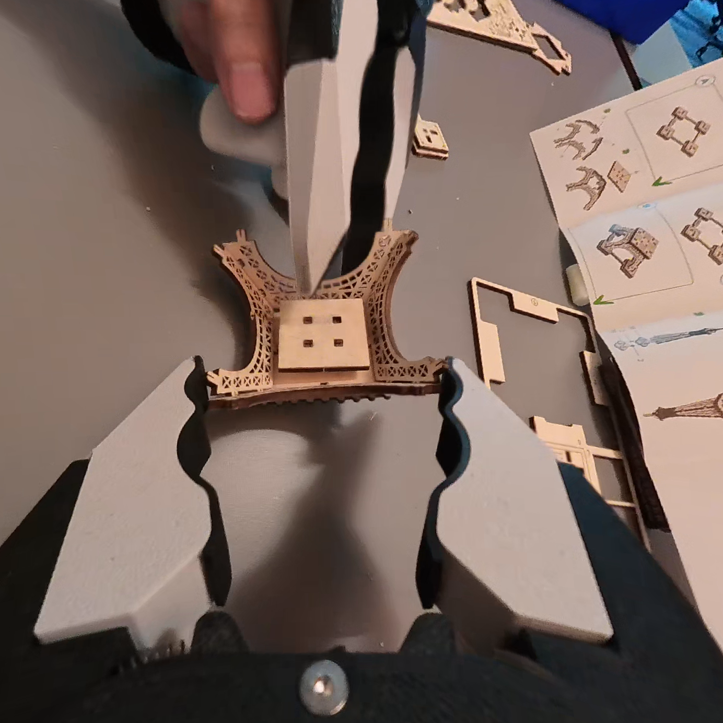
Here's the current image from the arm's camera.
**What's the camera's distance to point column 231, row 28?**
Roughly 133 millimeters

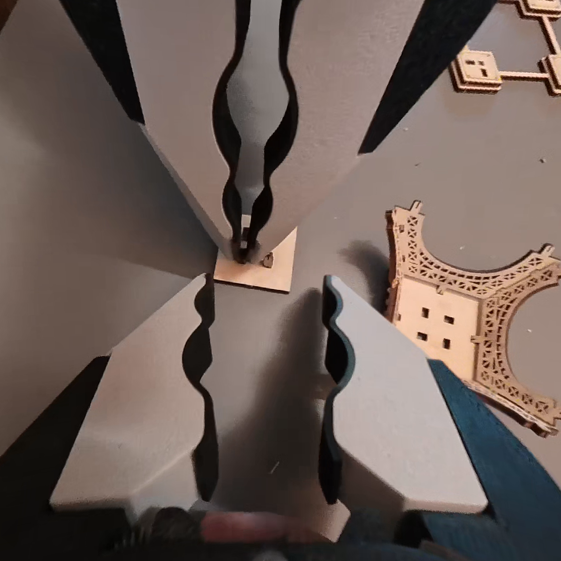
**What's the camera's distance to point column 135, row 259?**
Roughly 154 millimeters

